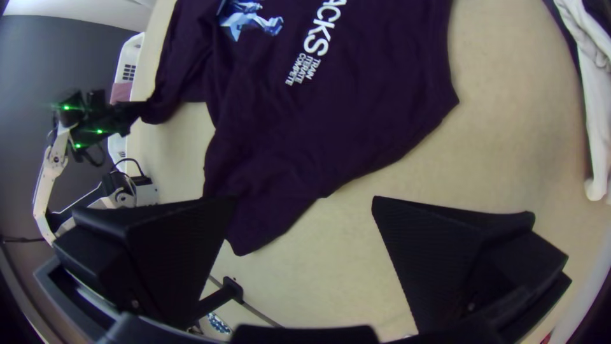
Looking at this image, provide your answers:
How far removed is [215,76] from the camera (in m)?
0.299

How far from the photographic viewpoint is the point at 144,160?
0.488m

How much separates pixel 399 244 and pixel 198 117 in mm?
363

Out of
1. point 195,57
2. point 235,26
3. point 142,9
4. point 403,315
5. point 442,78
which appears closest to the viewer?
point 442,78

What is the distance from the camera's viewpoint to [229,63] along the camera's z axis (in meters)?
0.289

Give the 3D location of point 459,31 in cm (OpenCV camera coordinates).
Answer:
(15.9, -11.9, 16.1)

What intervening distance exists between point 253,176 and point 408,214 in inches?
8.53

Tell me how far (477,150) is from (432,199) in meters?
0.067

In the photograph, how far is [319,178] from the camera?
224 mm

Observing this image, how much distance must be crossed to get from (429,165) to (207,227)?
0.639 ft

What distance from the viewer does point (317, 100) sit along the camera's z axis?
0.753ft

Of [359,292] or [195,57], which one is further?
[195,57]

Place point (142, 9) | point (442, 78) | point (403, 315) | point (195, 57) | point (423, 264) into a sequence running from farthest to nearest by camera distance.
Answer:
1. point (142, 9)
2. point (195, 57)
3. point (403, 315)
4. point (442, 78)
5. point (423, 264)

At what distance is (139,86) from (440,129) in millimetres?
743

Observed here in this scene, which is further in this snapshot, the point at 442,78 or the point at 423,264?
the point at 442,78

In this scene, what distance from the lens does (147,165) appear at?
47.7 cm

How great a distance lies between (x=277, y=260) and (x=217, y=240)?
22.8cm

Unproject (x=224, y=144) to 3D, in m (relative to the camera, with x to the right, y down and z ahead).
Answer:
(-0.100, -0.001, 0.256)

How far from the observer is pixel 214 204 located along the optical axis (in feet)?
0.269

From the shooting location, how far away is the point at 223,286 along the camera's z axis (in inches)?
12.76

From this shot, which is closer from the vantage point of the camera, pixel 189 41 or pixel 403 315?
pixel 403 315

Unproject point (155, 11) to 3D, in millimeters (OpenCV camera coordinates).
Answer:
(-501, -447, 493)

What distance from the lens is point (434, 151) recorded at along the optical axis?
0.609 feet
